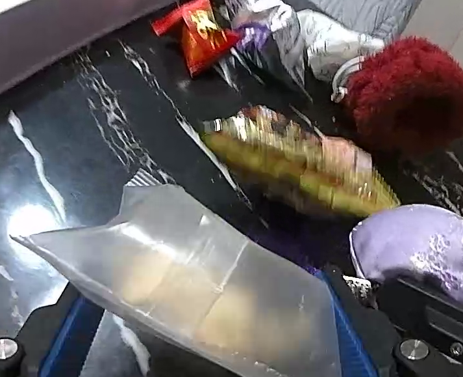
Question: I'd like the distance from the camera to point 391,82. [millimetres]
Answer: 240 millimetres

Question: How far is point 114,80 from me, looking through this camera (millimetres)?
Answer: 261 millimetres

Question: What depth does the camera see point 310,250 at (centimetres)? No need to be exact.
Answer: 21 centimetres

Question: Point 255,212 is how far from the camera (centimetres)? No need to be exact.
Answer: 22 centimetres

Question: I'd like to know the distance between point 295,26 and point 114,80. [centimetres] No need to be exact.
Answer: 14 centimetres

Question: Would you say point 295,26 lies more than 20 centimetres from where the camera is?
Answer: yes

